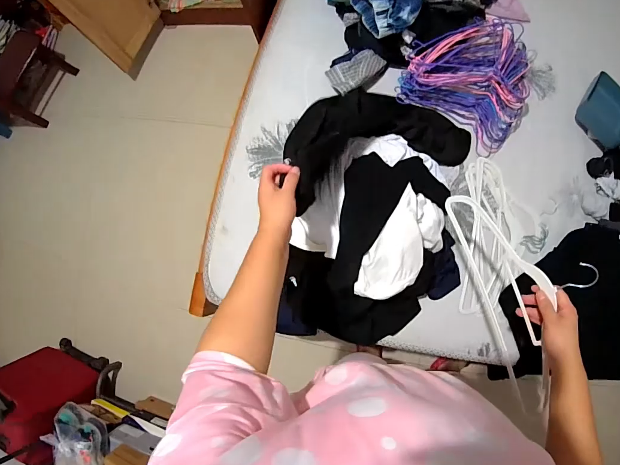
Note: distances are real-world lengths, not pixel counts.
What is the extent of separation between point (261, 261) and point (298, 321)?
431 mm

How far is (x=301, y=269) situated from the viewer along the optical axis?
833mm

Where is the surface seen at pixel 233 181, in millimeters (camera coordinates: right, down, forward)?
(-208, -138, 982)

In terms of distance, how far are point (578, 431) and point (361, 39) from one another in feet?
3.409

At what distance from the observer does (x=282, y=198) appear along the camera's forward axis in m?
0.556

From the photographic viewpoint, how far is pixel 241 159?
0.989 metres

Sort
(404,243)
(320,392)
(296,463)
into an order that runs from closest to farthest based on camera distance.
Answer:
(296,463)
(320,392)
(404,243)

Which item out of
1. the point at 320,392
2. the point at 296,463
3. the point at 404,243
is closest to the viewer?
the point at 296,463

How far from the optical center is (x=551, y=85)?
0.924 metres

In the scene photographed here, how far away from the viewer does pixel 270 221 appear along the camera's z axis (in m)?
0.542

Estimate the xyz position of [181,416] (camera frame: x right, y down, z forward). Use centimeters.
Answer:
(-12.4, 16.9, 29.9)

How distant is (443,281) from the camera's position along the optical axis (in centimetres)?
86.9

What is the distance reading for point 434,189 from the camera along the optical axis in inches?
32.64

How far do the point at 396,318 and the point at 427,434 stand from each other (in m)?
0.592

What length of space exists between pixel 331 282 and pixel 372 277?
0.097 meters

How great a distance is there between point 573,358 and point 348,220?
529 mm

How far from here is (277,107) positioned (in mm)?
991

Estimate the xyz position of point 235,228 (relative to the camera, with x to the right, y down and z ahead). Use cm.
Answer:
(-19.8, -1.2, 96.1)

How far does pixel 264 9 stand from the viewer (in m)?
1.053

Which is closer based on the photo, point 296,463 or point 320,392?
point 296,463

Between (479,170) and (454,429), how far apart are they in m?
0.774
